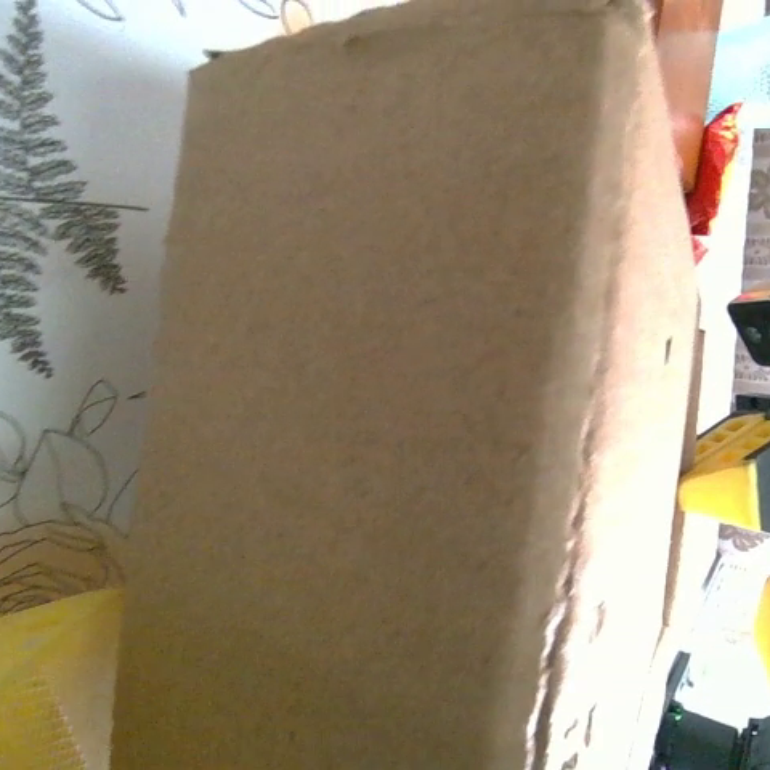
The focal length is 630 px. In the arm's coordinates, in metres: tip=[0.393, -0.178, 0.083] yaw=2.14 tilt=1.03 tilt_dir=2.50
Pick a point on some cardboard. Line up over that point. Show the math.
Cardboard: at (403, 403)
Spot straight below the gripper: (179, 530)
Error right in the image ≈ -0.026 m, ignoring height (the point only appears right of the landing spot because of the viewpoint)
Error up in the image ≈ 0.037 m
Image right, in the arm's axes = (cos(yaw), sin(yaw)) = (cos(2.14), sin(2.14)) = (-0.539, 0.842)
Image up, in the arm's axes = (-sin(yaw), cos(yaw)) = (-0.842, -0.539)
Move = error right · image right + error up · image up = -0.026 · (-0.539, 0.842) + 0.037 · (-0.842, -0.539) = (-0.017, -0.042) m
Goal = tip + move = (0.393, -0.178) + (-0.017, -0.042) = (0.376, -0.220) m
Length of the move = √((-0.017)² + (-0.042)²) = 0.045 m
Lined up before moving (within 0.02 m)? 0.045 ≥ 0.02, so no
